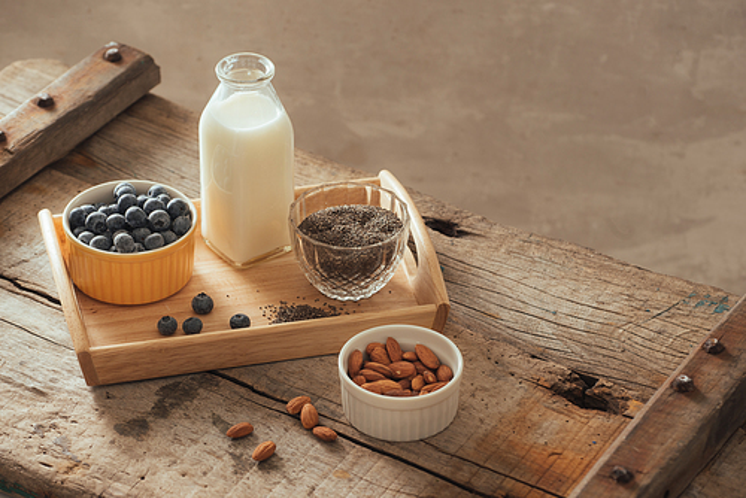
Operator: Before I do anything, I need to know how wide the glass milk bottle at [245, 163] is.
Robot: Looks like 7.3 cm.
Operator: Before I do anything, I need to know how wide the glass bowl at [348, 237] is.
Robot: Looks like 9.2 cm.
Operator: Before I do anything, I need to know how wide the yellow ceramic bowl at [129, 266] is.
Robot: Looks like 9.8 cm.
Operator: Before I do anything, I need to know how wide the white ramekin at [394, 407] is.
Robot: Looks like 9.1 cm.
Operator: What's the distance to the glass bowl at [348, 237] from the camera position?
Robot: Close to 93.6 cm.
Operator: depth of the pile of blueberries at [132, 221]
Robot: It's 93.4 cm away.
